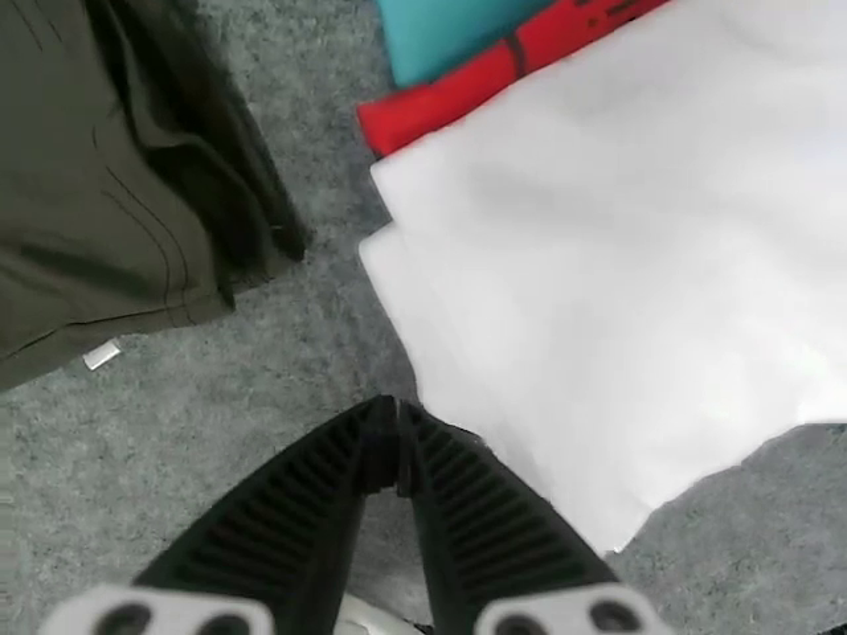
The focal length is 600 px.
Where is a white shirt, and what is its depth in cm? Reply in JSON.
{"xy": [622, 265], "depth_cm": 16.1}
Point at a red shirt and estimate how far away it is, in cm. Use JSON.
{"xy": [463, 93], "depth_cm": 16.3}
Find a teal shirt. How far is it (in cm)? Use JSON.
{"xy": [450, 27], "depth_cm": 17.0}
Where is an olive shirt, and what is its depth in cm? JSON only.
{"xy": [107, 173], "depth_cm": 20.9}
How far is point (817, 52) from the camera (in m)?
0.146
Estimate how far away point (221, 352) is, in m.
0.237
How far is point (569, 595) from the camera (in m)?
0.076
